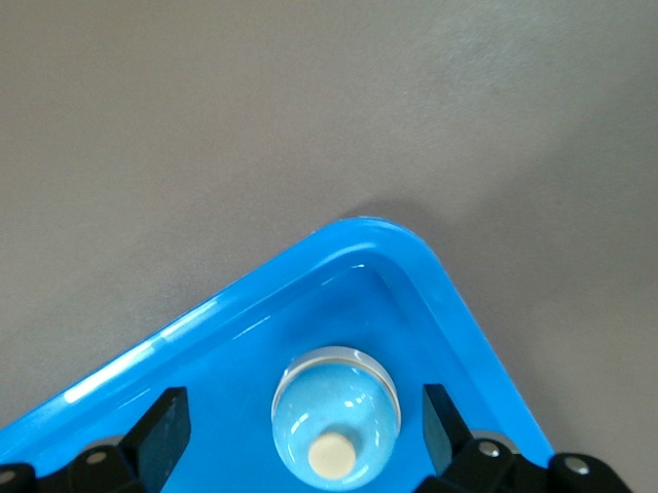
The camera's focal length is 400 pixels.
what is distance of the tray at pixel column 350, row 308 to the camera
The tray at pixel column 350, row 308 sits about 20.3 cm away.
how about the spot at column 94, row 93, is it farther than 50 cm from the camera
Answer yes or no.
no
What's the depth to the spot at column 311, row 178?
Maybe 20.1 cm.
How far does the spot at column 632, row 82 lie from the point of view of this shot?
Roughly 18.7 cm.
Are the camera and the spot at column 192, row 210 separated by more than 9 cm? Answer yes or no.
yes
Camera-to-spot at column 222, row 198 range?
Depth: 20.4 cm.
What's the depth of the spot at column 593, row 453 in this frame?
It's 20.8 cm away.
